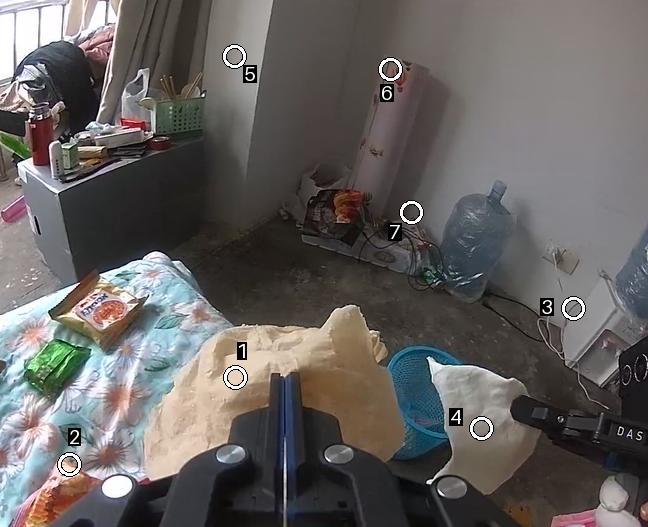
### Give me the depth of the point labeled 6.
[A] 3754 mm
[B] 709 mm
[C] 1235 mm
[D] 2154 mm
[C] 1235 mm

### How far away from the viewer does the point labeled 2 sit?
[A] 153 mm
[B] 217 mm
[B] 217 mm

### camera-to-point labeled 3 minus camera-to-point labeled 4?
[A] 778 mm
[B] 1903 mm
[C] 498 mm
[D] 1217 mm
[D] 1217 mm

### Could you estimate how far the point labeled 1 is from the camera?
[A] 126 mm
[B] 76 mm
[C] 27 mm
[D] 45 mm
[A] 126 mm

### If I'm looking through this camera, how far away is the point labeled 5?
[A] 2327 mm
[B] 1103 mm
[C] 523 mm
[B] 1103 mm

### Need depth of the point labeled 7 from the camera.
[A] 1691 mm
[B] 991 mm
[A] 1691 mm

